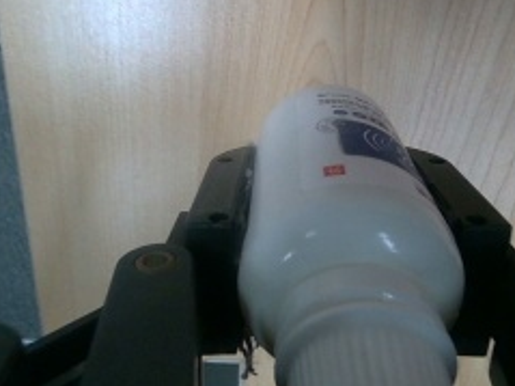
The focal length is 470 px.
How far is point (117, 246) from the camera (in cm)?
22.3
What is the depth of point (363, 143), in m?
0.082
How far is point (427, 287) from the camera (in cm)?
6.7
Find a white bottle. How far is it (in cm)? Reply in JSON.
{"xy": [352, 272], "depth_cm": 6.3}
